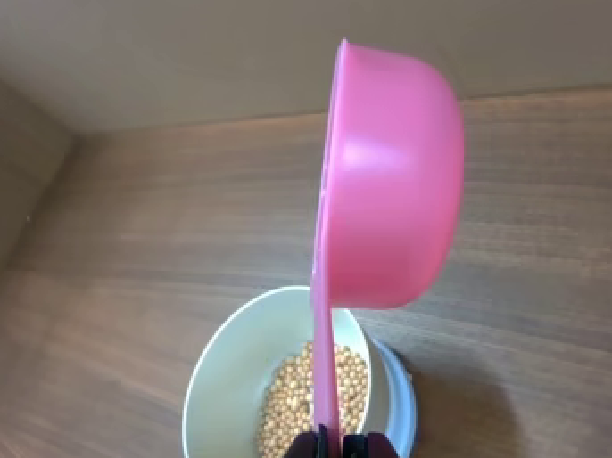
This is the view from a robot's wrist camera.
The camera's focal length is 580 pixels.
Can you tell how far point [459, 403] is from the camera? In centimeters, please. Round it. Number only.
43
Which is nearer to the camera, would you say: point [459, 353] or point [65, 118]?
point [459, 353]
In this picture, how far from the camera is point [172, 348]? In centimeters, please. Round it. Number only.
66
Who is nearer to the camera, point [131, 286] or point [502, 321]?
point [502, 321]
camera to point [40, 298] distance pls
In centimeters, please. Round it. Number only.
90
